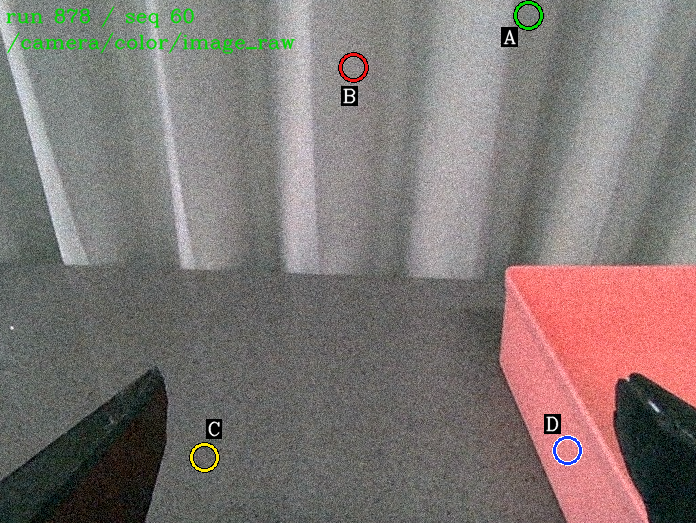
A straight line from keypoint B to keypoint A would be 7.4 in long.
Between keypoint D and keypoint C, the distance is 11.1 in.
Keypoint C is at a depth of 17.4 in.
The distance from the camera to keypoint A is 22.1 in.
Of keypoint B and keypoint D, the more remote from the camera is keypoint B.
